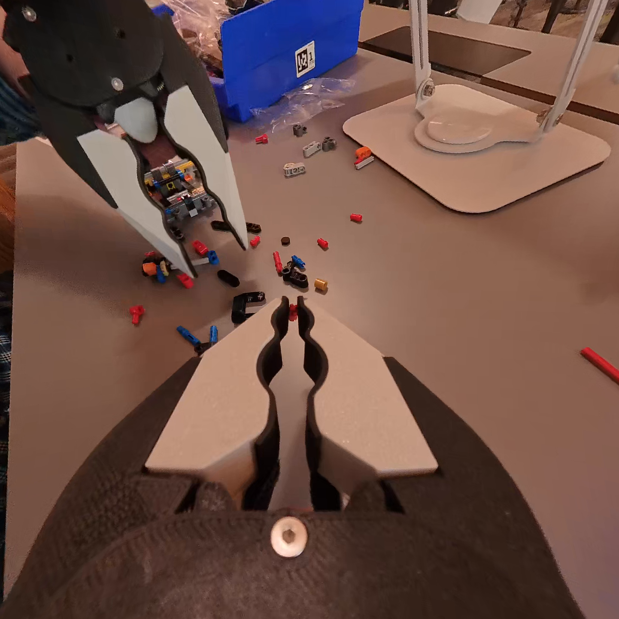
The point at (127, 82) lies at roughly 17.3 centimetres from the camera.
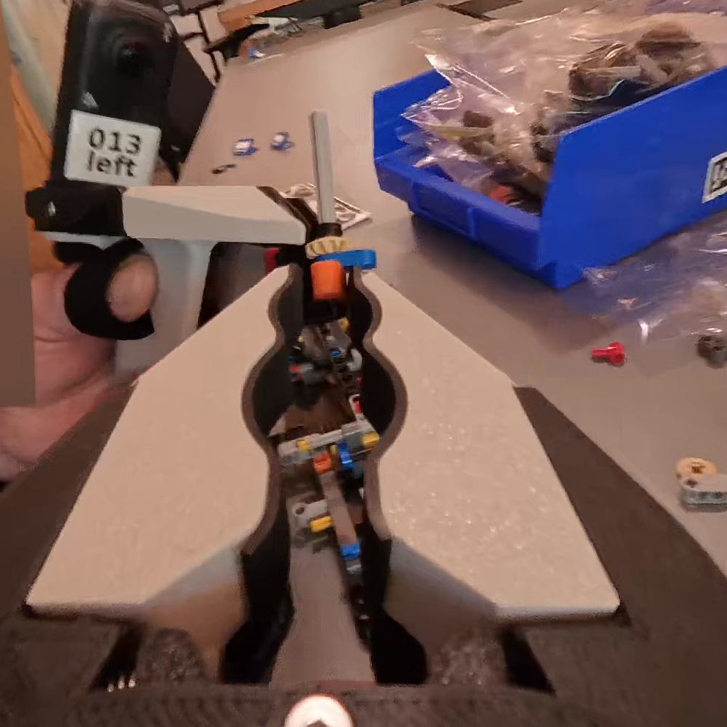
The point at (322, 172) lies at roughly 15.6 centimetres from the camera.
